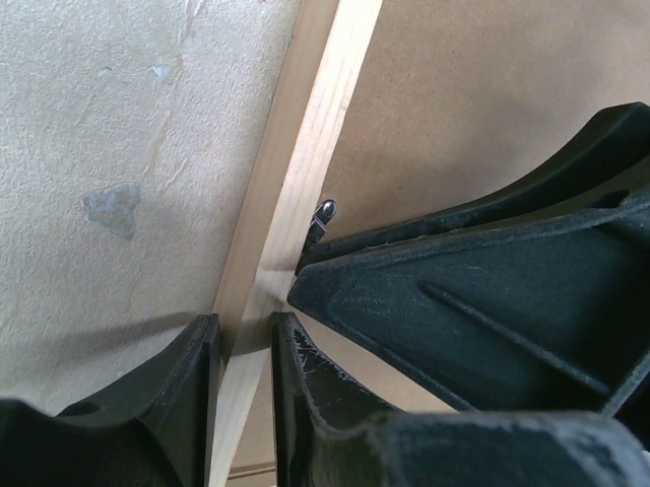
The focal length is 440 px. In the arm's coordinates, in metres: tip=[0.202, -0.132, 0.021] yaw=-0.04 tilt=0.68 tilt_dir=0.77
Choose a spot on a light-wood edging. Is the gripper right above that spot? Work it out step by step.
Light-wood edging: at (311, 132)
Where the gripper would land: (247, 321)
Gap right in the picture ~ 0.019 m
Gap up in the picture ~ 0.063 m
Picture right, in the arm's axes = (cos(yaw), sin(yaw)) = (cos(-0.04), sin(-0.04)) = (0.999, -0.040)
Picture up, in the arm's axes = (-sin(yaw), cos(yaw)) = (0.040, 0.999)
Move = gap right * picture right + gap up * picture up = 0.019 * (0.999, -0.040) + 0.063 * (0.040, 0.999) = (0.022, 0.062) m
Target = tip + move = (0.202, -0.132) + (0.022, 0.062) = (0.224, -0.070) m
Length of the move = sqrt(0.022**2 + 0.062**2) = 0.066 m
Lined up (within 0.02 m)? 0.066 >= 0.02, so no
